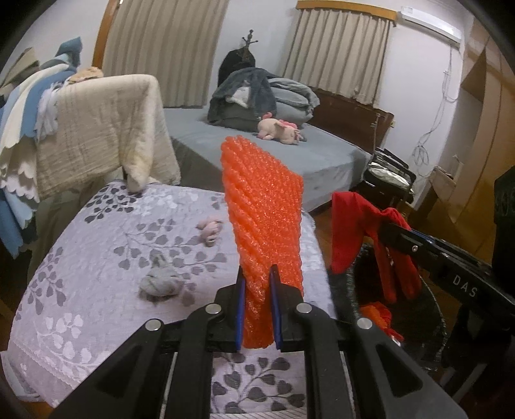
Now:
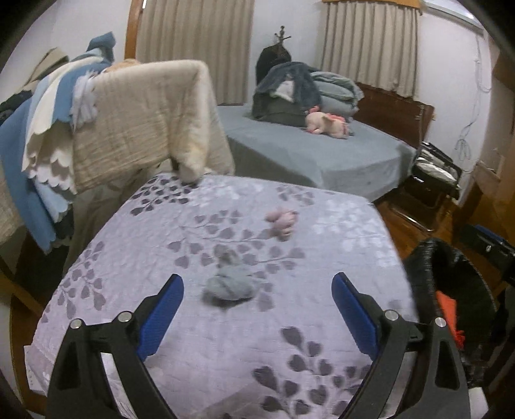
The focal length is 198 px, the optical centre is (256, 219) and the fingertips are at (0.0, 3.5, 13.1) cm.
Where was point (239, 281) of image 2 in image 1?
[164, 280]
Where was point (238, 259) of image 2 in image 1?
[166, 263]
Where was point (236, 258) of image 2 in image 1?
[165, 262]
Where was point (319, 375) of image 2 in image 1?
[233, 362]
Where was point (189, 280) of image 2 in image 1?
[129, 279]
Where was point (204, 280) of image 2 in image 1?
[139, 279]
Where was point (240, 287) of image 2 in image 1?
[164, 286]
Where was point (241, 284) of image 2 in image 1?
[165, 283]
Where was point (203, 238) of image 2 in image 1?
[142, 243]
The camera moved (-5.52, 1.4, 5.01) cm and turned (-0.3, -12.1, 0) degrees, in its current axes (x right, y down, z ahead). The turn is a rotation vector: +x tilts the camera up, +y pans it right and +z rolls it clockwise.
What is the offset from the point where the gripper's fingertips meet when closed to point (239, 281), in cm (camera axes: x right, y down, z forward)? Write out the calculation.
Same point in image 1: (164, 280)
Lens distortion: too large to triangulate
Depth ≈ 21.0 cm
Right of the camera ≈ -2.0 cm
Down from the camera ≈ 6.8 cm
From the fingertips = (right, down, depth) - fingertips = (-2.0, 6.8, 21.0) - (0.0, 3.5, 13.1) = (-2.0, 3.3, 7.9) cm
Would closing now pinch that exact spot? no
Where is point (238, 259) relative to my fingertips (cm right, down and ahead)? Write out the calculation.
Same point in image 1: (166, 263)
Lens distortion: too large to triangulate
Depth ≈ 25.8 cm
Right of the camera = (x - centre x) · depth / focal length = (238 - 256) · 25.8 / 198 = -2.3 cm
Down from the camera = (y - centre y) · depth / focal length = (259 - 219) · 25.8 / 198 = 5.2 cm
From the fingertips = (right, down, depth) - fingertips = (-2.3, 5.2, 25.8) - (0.0, 3.5, 13.1) = (-2.3, 1.7, 12.7) cm
Would closing now pinch that exact spot? no
